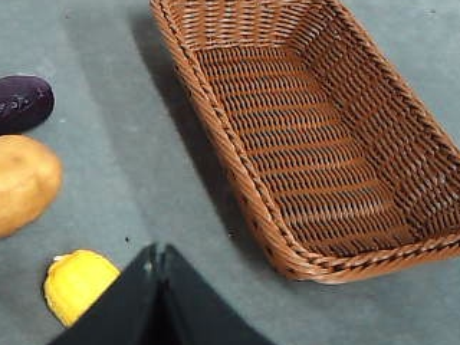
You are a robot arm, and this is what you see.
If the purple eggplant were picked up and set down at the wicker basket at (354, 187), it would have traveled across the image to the right.
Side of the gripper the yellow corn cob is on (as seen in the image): left
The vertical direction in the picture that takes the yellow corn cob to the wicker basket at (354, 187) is up.
